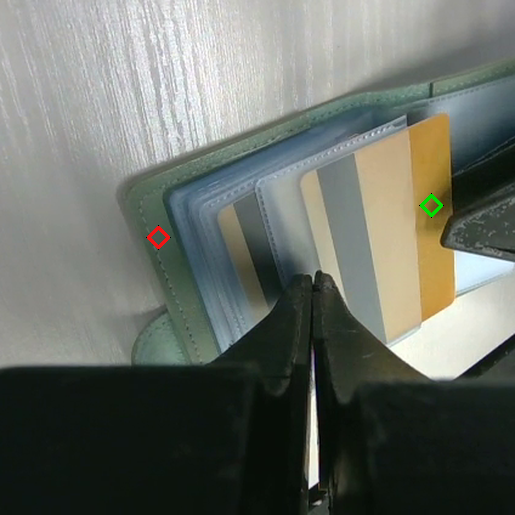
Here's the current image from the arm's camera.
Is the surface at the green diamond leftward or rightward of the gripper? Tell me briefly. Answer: My answer: right.
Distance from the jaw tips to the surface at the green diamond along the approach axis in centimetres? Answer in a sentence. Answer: I'd say 3.0 cm.
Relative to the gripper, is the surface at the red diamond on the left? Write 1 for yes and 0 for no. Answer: 1
